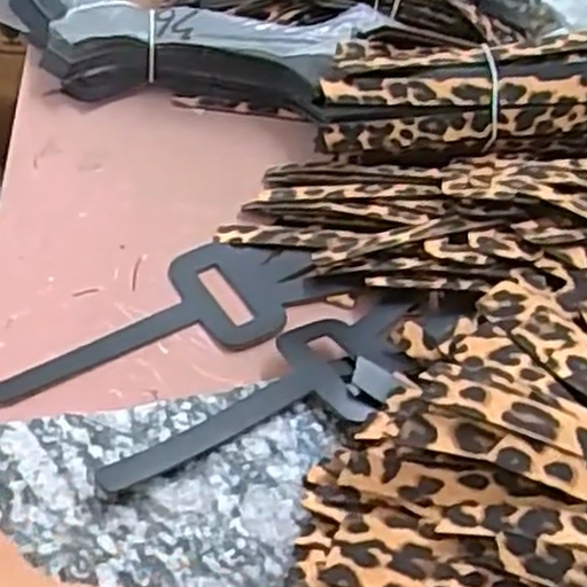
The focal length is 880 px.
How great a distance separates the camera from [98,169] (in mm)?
462

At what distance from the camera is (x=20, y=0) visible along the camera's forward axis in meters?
0.51

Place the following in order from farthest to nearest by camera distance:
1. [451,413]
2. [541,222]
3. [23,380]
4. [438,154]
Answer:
[438,154]
[541,222]
[23,380]
[451,413]

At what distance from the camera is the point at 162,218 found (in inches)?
17.40

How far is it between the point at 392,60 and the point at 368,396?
0.19 meters

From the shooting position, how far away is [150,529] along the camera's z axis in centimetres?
32.3

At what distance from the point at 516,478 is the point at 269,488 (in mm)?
96

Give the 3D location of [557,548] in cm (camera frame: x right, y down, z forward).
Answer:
(8.4, 8.1, 27.8)

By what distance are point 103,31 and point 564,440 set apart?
13.04 inches

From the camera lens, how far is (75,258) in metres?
0.42

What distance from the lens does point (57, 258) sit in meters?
0.42

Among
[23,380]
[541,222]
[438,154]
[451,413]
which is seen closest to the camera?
[451,413]

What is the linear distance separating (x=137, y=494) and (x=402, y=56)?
0.26m

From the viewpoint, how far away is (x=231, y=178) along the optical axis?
46.5 cm

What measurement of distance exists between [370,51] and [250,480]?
0.24 meters

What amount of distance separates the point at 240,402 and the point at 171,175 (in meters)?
0.16

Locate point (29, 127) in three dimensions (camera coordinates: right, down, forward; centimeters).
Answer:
(-14.1, -8.8, 47.4)

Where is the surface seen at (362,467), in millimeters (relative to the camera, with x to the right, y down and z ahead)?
(25, 63, 321)

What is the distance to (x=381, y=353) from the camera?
0.38 metres

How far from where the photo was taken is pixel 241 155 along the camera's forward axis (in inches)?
18.87

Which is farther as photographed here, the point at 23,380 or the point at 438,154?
the point at 438,154

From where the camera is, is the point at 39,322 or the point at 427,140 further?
the point at 427,140

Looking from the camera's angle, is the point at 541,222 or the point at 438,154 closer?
the point at 541,222
